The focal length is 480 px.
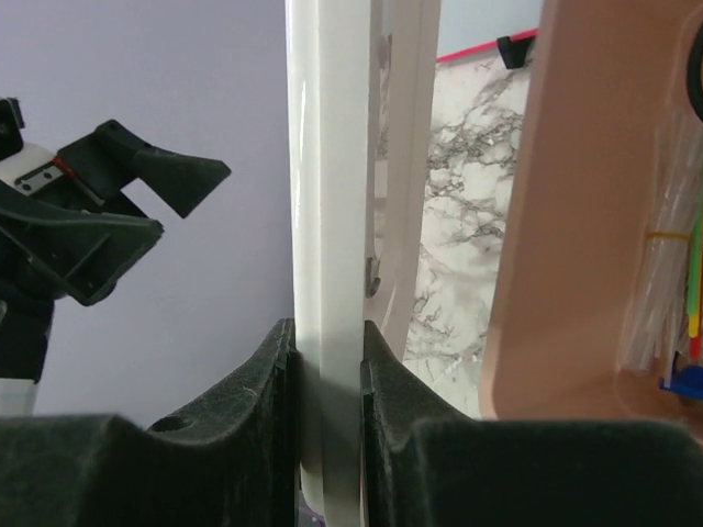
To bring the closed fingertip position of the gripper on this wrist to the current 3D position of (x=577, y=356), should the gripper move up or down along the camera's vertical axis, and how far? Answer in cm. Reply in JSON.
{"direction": "down", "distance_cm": 3.4}

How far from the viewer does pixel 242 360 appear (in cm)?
92.0

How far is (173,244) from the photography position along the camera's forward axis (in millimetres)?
843

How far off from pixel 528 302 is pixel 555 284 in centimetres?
2.0

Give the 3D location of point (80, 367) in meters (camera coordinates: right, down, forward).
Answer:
(-0.455, 0.174, 0.791)

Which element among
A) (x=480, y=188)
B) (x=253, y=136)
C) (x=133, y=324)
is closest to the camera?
(x=480, y=188)

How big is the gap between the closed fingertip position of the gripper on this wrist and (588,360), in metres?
0.203

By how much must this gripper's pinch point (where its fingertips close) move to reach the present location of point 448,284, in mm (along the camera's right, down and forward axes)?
(113, 4, 376)

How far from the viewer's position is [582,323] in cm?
27.7

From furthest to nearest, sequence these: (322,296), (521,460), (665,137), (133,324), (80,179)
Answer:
1. (133,324)
2. (80,179)
3. (665,137)
4. (322,296)
5. (521,460)

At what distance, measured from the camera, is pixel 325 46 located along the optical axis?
0.089m

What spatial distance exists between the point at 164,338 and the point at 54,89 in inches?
17.43

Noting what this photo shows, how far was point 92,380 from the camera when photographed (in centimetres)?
80.1

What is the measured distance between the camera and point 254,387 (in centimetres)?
8.9

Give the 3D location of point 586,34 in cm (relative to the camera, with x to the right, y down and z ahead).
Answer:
(12.7, -12.4, 25.7)

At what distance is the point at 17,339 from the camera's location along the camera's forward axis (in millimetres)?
407

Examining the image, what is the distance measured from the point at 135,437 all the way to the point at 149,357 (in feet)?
2.917

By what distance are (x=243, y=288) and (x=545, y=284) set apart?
0.717 metres

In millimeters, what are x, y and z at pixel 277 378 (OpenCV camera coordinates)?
(-15, 23, 95)

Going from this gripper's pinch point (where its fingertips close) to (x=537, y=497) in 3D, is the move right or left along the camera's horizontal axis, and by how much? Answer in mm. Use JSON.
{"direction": "right", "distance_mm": 18}

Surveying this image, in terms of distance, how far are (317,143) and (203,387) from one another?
0.878 meters

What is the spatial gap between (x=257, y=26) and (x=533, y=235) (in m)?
0.795

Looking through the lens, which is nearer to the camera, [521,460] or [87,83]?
[521,460]

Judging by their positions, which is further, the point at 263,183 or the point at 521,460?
the point at 263,183

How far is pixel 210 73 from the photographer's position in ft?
2.776

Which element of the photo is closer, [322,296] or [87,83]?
[322,296]

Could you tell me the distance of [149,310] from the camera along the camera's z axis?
2.738 feet
